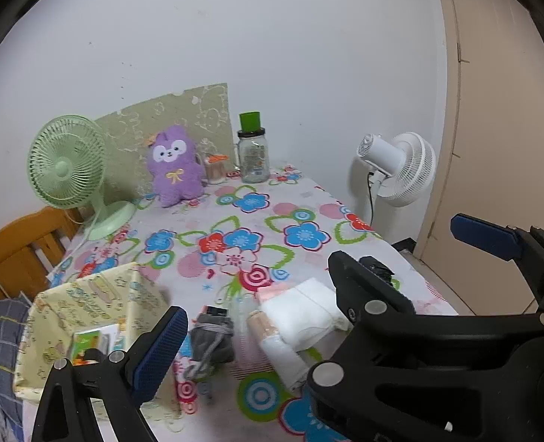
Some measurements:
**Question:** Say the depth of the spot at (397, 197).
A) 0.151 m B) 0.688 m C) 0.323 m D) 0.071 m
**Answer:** B)

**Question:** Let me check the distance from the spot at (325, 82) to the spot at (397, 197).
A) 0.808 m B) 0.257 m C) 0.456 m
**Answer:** C)

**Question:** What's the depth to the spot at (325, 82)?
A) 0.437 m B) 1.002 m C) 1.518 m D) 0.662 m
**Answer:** D)

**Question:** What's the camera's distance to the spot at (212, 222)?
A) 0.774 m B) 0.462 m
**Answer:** B)

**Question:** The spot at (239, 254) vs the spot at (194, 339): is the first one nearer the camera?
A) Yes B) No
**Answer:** B)

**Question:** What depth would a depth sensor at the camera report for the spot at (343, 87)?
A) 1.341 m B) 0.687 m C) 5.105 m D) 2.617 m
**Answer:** B)

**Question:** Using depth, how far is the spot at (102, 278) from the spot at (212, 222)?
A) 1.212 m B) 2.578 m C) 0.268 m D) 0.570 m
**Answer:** C)

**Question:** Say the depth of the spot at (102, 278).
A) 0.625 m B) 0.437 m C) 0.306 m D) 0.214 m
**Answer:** D)

